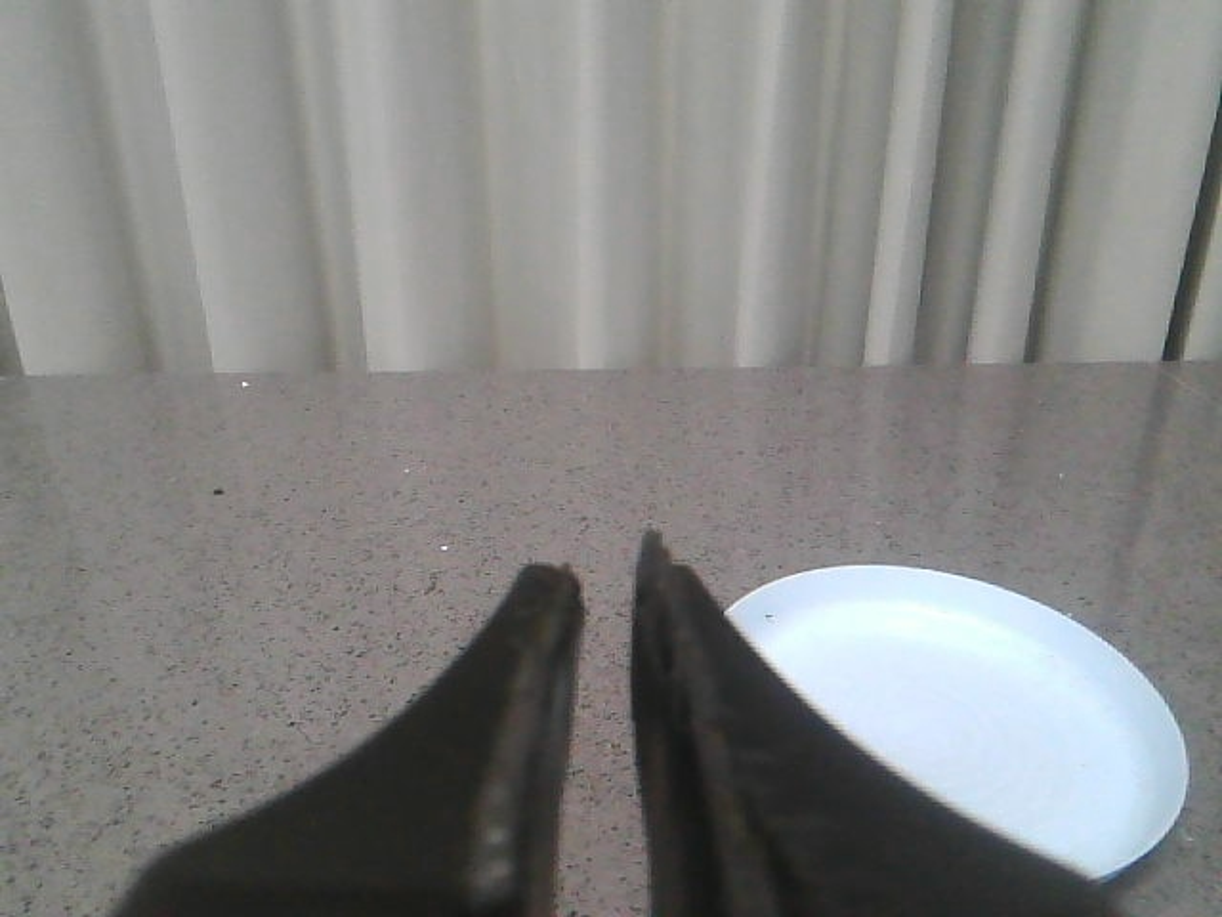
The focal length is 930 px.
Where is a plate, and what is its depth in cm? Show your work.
Position in the image: (967, 709)
Opposite edges: (791, 575), (1178, 817)
Size in pixels = √((1178 − 791)² + (817 − 575)²) = 456 px
True size ≈ 18.0 cm
Distance = focal length × true size ÷ size in pixels = 930 × 18.0 ÷ 456 = 36.7 cm
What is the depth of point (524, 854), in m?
0.064
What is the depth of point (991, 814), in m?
0.345
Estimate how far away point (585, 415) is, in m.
0.692
